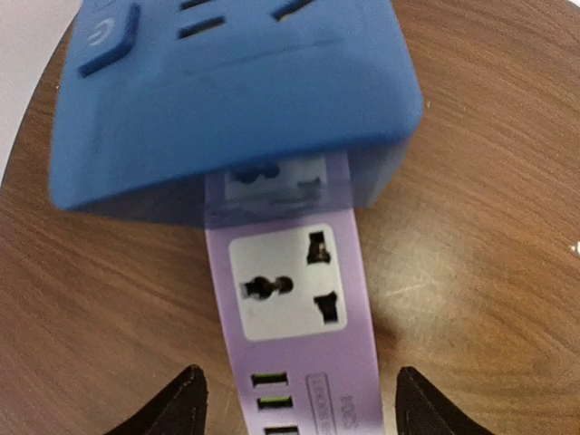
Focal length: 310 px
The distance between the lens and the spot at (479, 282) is 5 inches.
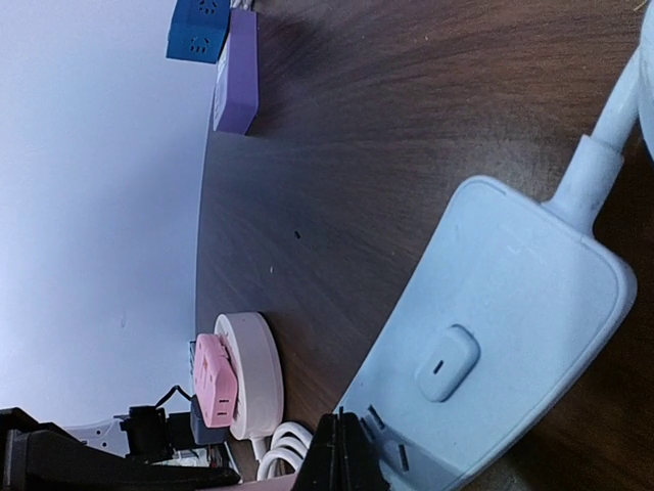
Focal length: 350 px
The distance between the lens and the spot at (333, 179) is 7 inches.
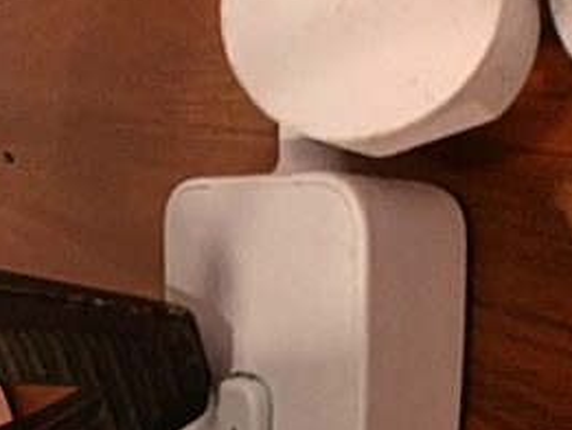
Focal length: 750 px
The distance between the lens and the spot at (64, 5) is 8 inches.
